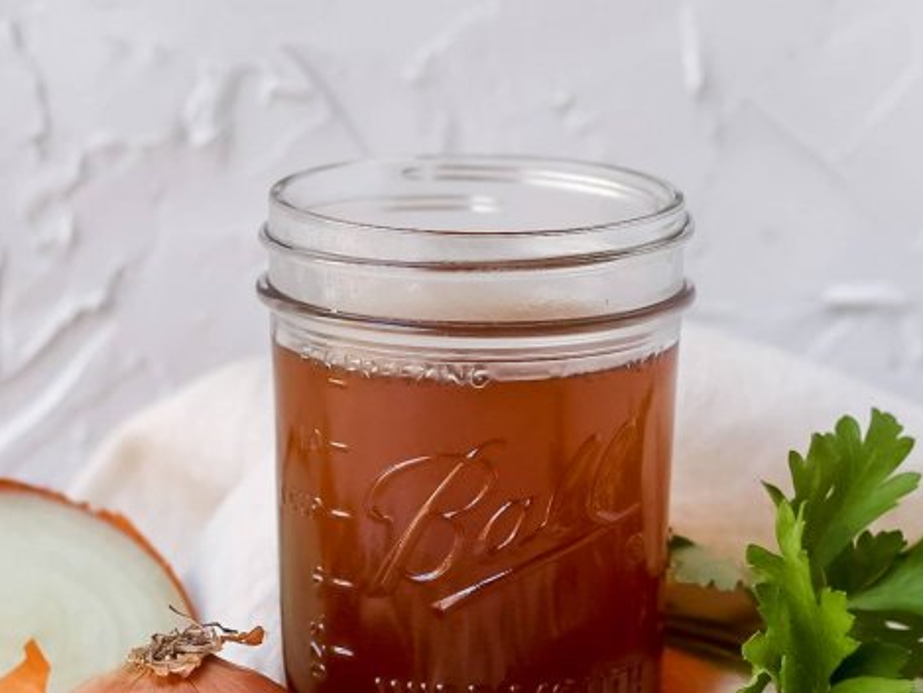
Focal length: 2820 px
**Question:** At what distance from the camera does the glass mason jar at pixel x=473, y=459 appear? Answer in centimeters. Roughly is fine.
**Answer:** 53 cm

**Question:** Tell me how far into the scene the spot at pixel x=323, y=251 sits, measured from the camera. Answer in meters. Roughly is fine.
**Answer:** 0.54 m

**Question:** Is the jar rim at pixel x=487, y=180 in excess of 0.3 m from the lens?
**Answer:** yes

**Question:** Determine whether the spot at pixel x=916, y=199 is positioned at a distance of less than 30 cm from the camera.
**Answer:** no

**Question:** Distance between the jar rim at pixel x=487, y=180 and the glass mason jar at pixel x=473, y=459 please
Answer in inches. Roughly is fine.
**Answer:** 4 in

